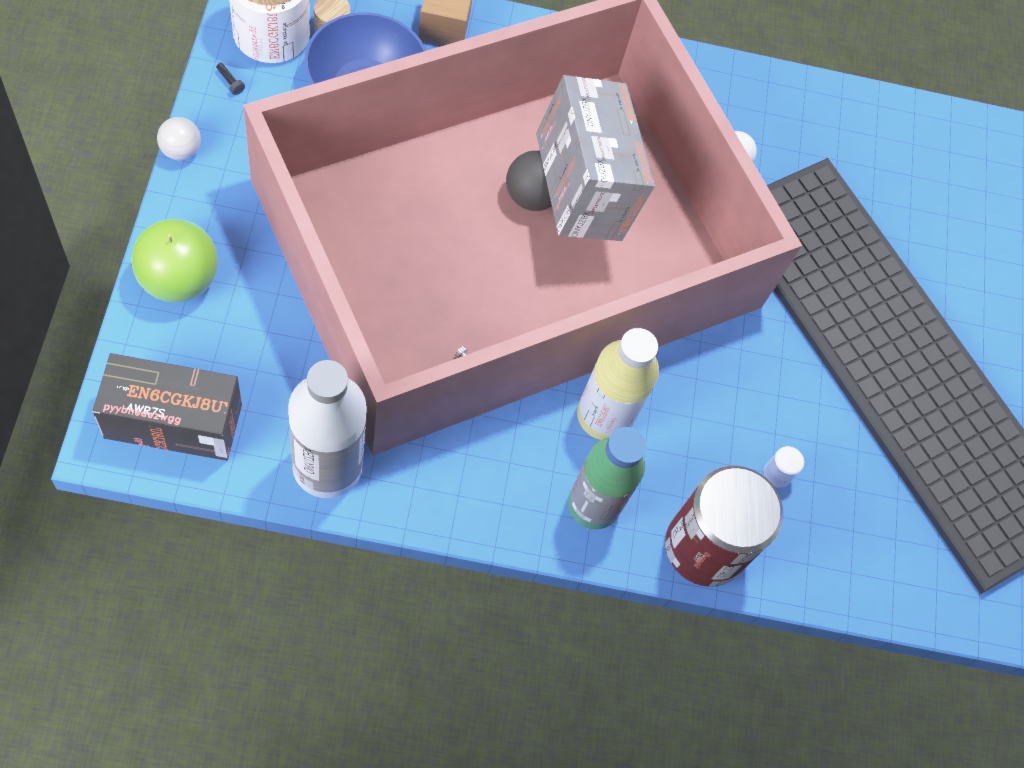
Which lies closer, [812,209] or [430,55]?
[430,55]

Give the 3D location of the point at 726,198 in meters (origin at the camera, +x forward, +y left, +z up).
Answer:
(1.245, -0.199, 0.172)

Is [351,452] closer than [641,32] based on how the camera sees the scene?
Yes

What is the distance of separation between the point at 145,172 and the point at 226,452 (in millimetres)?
1220

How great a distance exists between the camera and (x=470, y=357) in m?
1.09

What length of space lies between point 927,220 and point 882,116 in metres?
0.13

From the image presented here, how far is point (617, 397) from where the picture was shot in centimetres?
111.9

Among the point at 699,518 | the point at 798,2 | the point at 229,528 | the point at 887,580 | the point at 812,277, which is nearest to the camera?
the point at 699,518

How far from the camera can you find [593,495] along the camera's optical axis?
1103 millimetres

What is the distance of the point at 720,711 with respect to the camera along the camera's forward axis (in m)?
1.98

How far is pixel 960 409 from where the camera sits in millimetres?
1247

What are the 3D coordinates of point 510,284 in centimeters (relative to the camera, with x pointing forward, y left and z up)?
(125.4, 0.1, 9.3)

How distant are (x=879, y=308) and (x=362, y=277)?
0.49 m

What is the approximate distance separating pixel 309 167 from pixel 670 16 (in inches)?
55.15

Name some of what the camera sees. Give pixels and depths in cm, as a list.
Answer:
- ball [179,138]: 123.4 cm
- cube [444,21]: 132.3 cm

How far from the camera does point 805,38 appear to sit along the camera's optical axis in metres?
2.51

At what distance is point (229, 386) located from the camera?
1113mm

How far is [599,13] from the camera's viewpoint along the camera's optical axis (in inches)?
49.27
